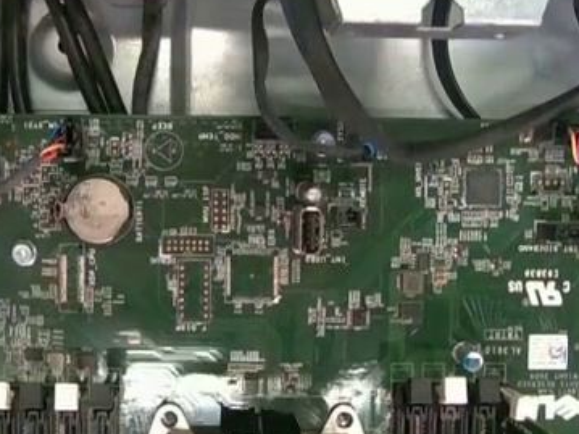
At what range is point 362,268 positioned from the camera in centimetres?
21.1

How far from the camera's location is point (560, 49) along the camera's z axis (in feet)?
0.755

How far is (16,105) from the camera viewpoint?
0.206 meters

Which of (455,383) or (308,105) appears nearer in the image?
(455,383)

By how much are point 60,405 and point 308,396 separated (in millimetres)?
78

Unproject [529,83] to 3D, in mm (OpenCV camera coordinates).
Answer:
(83, -47, 229)

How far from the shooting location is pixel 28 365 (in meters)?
0.199

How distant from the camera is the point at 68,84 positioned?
212mm

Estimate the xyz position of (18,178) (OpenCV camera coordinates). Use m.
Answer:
(-0.080, -0.011, 0.180)

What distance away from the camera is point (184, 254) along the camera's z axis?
204 millimetres

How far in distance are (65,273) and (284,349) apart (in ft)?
0.245

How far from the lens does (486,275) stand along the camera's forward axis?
216 mm

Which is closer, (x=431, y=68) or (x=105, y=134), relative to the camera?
(x=105, y=134)

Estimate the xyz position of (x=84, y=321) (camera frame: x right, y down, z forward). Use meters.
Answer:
(-0.066, 0.034, 0.201)

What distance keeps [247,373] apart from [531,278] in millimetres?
98

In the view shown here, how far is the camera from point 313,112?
218 mm

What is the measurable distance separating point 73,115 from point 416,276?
12.2 cm

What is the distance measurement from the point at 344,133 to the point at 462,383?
0.084m

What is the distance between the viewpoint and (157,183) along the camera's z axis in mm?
201

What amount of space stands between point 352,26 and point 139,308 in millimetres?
118

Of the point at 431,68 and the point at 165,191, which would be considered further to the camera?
the point at 431,68
